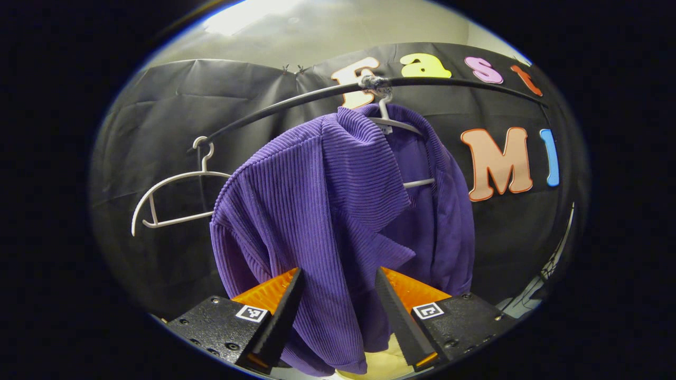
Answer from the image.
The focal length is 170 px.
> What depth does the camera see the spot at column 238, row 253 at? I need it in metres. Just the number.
0.124
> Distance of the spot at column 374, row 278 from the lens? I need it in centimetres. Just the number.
14.5
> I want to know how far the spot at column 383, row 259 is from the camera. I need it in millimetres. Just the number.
142
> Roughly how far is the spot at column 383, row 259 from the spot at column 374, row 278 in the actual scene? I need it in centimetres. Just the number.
2.7
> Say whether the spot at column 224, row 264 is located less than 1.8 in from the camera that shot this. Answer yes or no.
no
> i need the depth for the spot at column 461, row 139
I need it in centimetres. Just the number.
43.7
